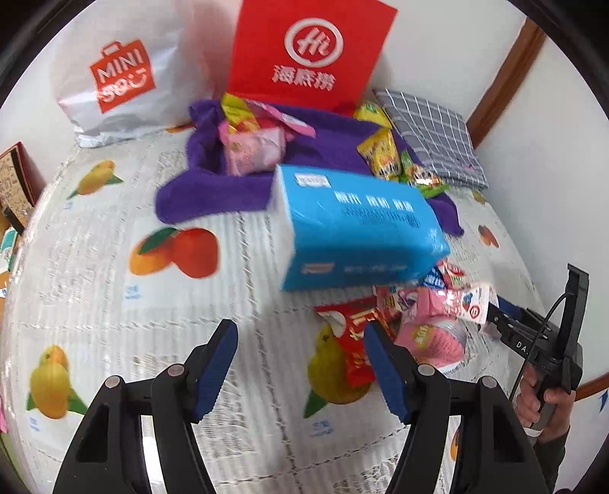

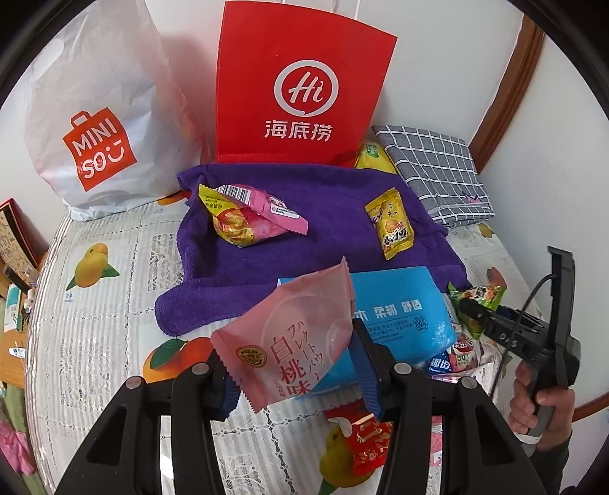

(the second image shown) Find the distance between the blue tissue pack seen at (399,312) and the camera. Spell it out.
Seven inches

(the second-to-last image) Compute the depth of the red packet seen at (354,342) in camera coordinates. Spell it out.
Six inches

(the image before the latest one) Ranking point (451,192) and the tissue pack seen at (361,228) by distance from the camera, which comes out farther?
Point (451,192)

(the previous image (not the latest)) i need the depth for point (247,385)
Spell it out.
Five inches

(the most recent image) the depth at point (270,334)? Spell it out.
Three inches

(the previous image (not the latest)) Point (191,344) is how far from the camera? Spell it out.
Six inches

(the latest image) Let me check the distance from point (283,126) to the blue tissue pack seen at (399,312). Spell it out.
Eleven inches

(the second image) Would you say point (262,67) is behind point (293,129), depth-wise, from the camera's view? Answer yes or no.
No

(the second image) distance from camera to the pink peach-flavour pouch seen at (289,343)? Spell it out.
Three inches

